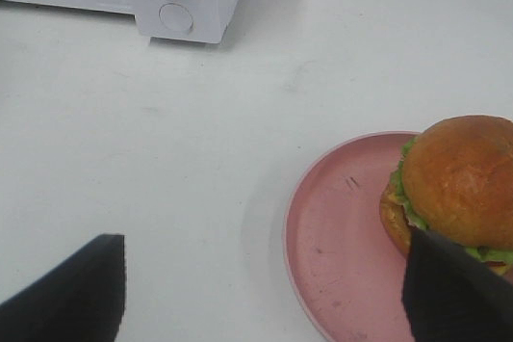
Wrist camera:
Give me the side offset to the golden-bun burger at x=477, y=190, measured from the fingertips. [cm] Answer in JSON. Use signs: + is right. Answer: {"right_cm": 13.1}
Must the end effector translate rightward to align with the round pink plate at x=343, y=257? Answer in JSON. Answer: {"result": true}
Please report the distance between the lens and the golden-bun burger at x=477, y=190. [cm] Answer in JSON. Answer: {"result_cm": 29.2}
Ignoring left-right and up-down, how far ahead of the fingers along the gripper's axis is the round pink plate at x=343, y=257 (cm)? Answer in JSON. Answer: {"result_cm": 21.2}
